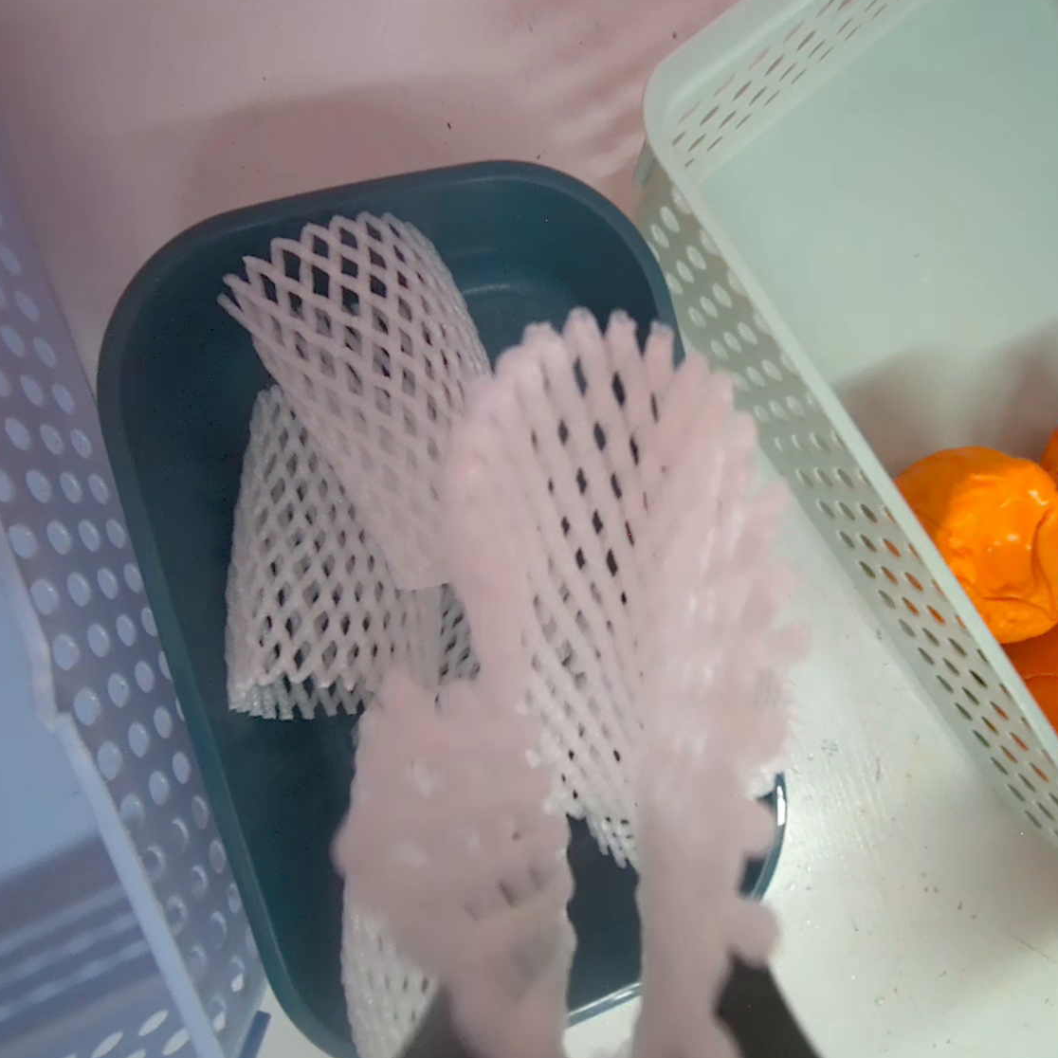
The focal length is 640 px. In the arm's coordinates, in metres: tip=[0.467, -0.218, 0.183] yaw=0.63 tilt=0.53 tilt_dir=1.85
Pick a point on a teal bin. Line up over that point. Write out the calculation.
Teal bin: at (540, 251)
Where the gripper would land: (606, 868)
Error right in the picture ≈ 0.004 m
Error up in the picture ≈ 0.139 m
Picture right, in the arm's axes = (cos(yaw), sin(yaw)) = (cos(0.63), sin(0.63)) = (0.808, 0.589)
Picture up, in the arm's axes = (-sin(yaw), cos(yaw)) = (-0.589, 0.808)
Move = error right * picture right + error up * picture up = 0.004 * (0.808, 0.589) + 0.139 * (-0.589, 0.808) = (-0.079, 0.115) m
Target = tip + move = (0.467, -0.218) + (-0.079, 0.115) = (0.388, -0.103) m
Distance to move = sqrt((-0.079)^2 + 0.115^2) = 0.140 m
Lined up before the move (within 0.02 m)? 0.140 >= 0.02, so no
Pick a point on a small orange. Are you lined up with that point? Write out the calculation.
Small orange: at (983, 501)
Where the gripper would land: (606, 868)
Error right in the picture ≈ 0.160 m
Error up in the picture ≈ 0.055 m
Picture right, in the arm's axes = (cos(yaw), sin(yaw)) = (cos(0.63), sin(0.63)) = (0.808, 0.589)
Picture up, in the arm's axes = (-sin(yaw), cos(yaw)) = (-0.589, 0.808)
Move = error right * picture right + error up * picture up = 0.160 * (0.808, 0.589) + 0.055 * (-0.589, 0.808) = (0.097, 0.139) m
Target = tip + move = (0.467, -0.218) + (0.097, 0.139) = (0.564, -0.079) m
Distance to move = sqrt(0.097^2 + 0.139^2) = 0.169 m
Lined up (within 0.02 m)? 0.169 >= 0.02, so no
